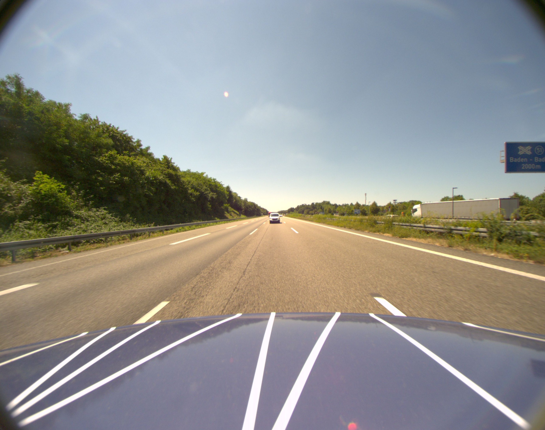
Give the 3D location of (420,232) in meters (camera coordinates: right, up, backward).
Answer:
(8.41, -0.87, -10.97)

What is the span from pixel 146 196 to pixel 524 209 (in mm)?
60773

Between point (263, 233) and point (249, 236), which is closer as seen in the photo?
point (249, 236)

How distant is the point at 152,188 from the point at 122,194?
2819 millimetres

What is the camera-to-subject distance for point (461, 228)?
335 inches

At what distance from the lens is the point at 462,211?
1234 inches

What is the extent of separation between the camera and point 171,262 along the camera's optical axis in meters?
6.98

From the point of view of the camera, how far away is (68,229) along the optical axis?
11727 millimetres

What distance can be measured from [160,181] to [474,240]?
28.7m

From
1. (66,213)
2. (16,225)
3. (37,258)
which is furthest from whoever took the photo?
(66,213)

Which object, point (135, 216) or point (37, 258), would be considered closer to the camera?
point (37, 258)

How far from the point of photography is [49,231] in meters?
11.0

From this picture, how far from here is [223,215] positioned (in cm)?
5294

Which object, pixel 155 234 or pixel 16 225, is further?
pixel 155 234

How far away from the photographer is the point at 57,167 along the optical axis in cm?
1635

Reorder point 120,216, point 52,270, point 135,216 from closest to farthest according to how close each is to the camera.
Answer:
point 52,270
point 120,216
point 135,216

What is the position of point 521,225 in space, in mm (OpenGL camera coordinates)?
(8241, -278, -6360)

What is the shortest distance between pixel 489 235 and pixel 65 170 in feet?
93.9

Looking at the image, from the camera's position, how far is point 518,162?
59.8 feet

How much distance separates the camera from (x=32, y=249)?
24.6 ft

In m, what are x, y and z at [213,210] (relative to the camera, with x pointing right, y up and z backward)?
(-15.32, 1.79, -48.54)

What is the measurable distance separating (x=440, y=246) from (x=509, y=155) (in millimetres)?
19698

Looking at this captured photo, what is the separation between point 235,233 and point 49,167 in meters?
15.9
